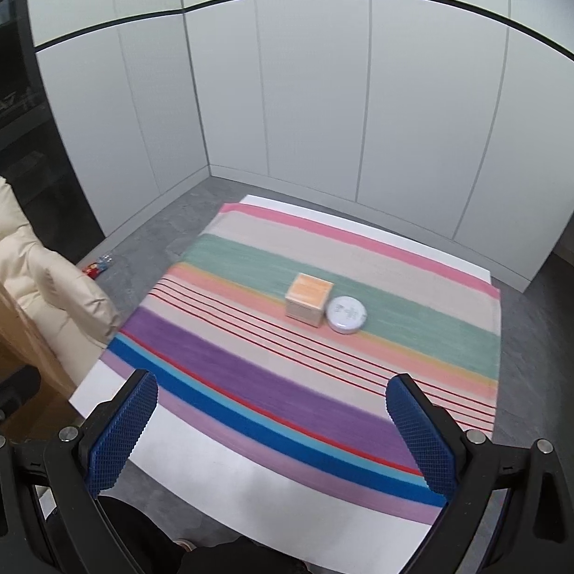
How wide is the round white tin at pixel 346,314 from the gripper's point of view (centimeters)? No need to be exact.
6 cm.
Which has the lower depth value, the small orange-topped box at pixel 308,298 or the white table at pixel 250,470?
The white table.
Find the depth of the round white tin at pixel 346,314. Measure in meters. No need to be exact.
0.39 m.
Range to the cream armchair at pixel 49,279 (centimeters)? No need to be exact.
42 cm.
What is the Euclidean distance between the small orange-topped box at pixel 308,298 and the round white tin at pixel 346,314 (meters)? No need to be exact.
0.06 m.
